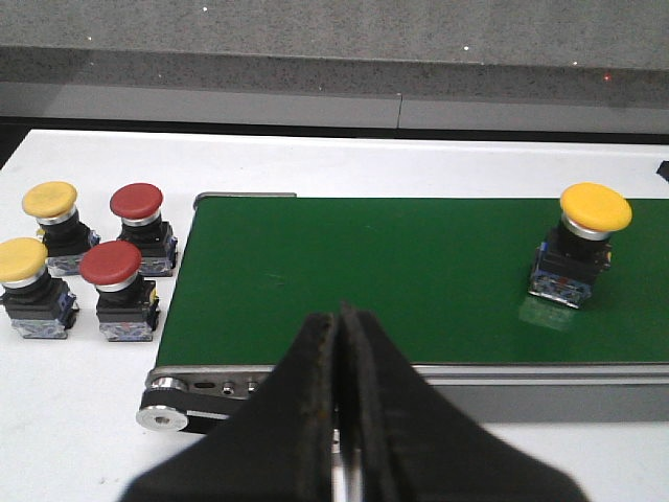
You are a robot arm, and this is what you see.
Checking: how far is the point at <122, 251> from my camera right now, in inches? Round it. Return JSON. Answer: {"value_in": 14}
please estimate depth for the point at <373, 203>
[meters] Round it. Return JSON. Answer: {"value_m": 0.40}
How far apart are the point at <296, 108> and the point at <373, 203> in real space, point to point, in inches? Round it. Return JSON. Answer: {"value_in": 8}
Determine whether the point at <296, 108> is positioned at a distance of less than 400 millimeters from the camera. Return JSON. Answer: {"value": false}
